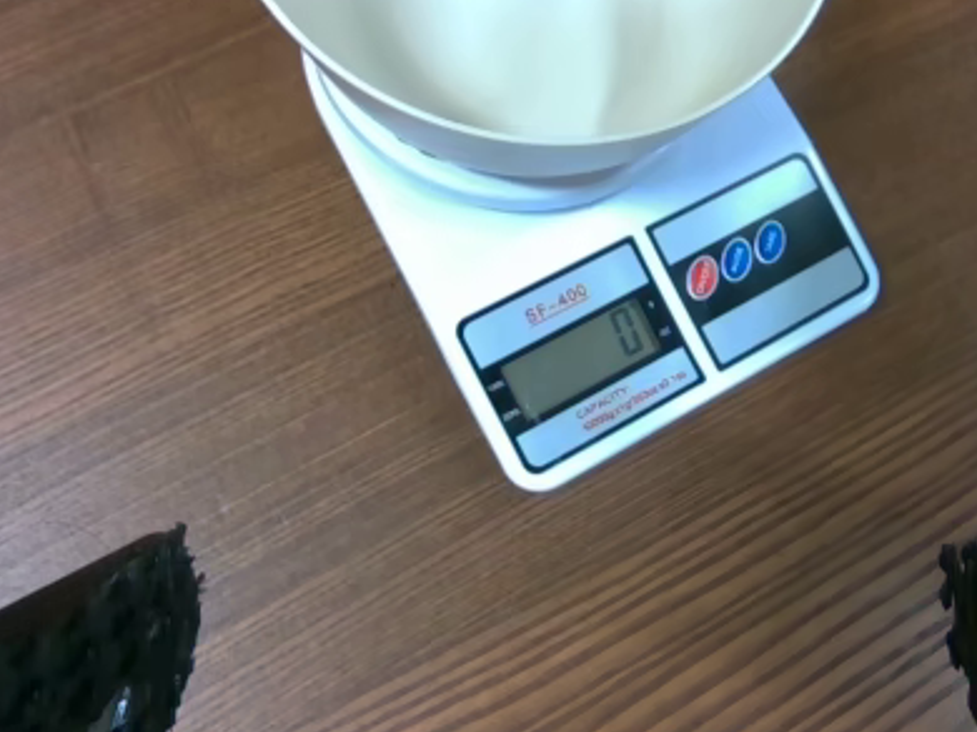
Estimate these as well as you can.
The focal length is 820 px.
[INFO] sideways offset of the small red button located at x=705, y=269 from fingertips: Right: 39 millimetres.
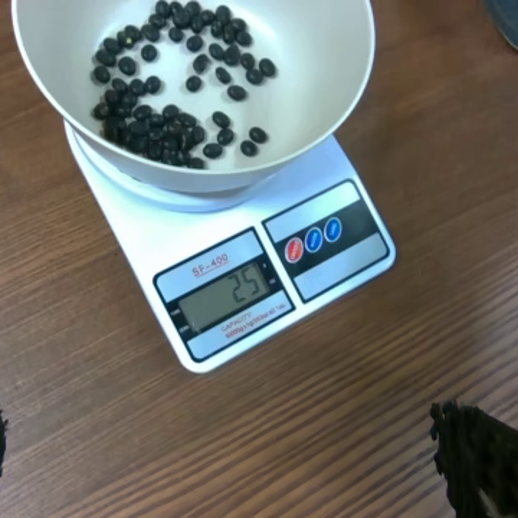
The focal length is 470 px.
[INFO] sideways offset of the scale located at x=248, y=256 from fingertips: Right: 10 millimetres.
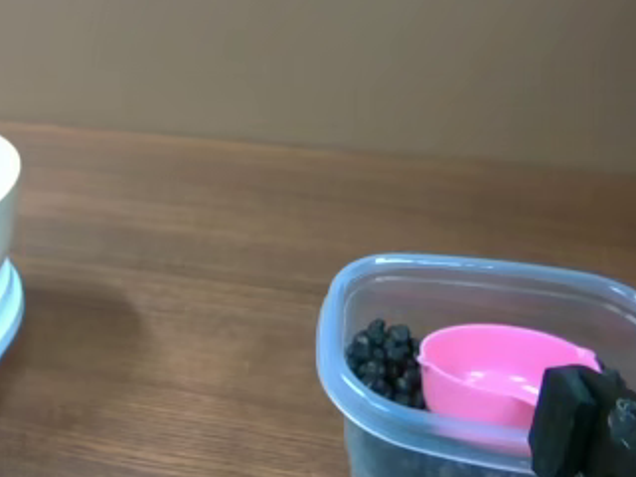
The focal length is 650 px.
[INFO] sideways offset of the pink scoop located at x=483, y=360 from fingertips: Right: 113 millimetres.
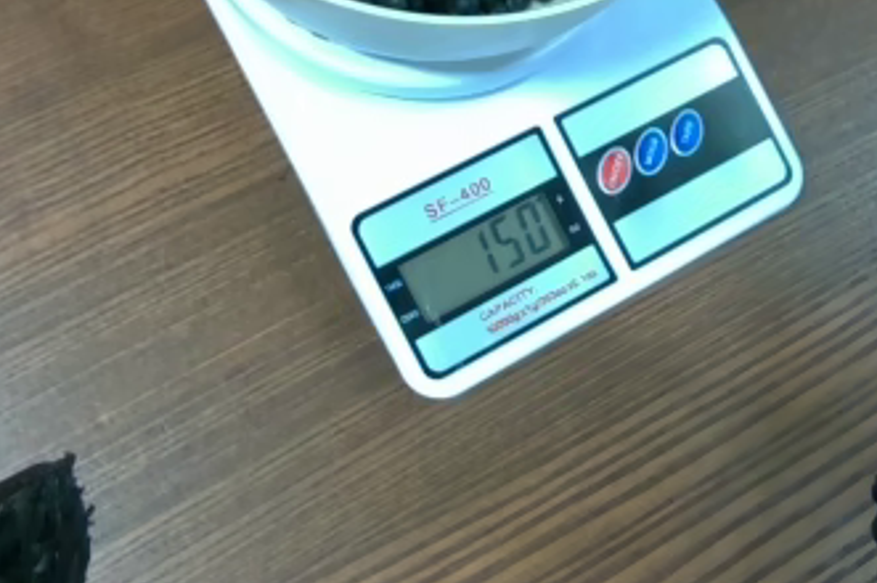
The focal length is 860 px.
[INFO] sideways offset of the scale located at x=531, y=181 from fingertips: Right: 8 millimetres.
